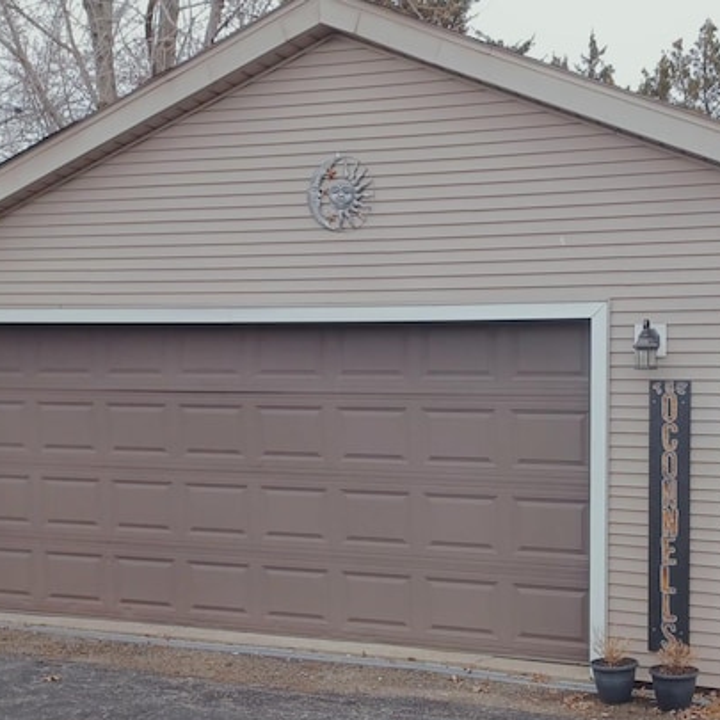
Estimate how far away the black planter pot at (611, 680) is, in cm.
672.7
